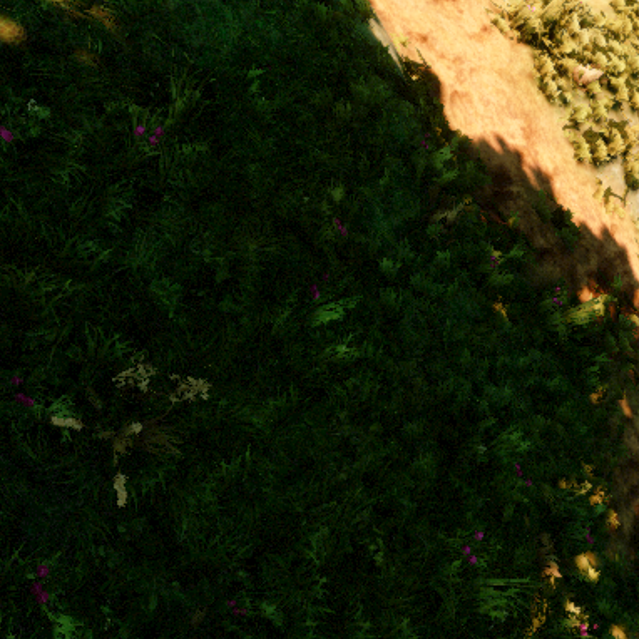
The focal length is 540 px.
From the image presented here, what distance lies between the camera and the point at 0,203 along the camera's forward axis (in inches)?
104

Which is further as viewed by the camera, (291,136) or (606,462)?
(606,462)

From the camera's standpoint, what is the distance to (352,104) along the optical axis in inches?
167

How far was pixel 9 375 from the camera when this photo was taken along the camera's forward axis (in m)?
2.41

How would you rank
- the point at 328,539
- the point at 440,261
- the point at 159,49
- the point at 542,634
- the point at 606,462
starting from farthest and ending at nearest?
the point at 606,462 → the point at 440,261 → the point at 542,634 → the point at 159,49 → the point at 328,539

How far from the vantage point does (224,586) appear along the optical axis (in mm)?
2612

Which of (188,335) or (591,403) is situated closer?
(188,335)

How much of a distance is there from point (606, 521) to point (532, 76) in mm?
5916

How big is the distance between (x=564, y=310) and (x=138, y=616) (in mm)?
4988

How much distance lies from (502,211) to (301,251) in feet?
11.6

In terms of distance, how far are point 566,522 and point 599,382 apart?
1.76 metres

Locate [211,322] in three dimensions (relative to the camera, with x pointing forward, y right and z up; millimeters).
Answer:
(2941, -577, -24)

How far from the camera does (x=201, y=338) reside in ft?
9.24

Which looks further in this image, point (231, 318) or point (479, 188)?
point (479, 188)

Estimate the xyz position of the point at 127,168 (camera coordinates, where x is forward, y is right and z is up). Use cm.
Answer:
(289, -98, 77)

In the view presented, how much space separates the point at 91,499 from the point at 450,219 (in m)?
3.53

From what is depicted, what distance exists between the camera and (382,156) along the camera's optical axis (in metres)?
4.34

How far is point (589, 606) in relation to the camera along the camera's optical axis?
4.02 meters

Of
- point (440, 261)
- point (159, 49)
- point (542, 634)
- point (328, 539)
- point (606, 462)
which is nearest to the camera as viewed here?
point (328, 539)

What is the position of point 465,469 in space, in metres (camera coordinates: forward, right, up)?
(3.76, 1.07, -1.09)

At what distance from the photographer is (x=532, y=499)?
4.27 metres

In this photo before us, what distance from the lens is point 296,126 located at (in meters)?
3.70

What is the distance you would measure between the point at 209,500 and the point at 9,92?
2.19m
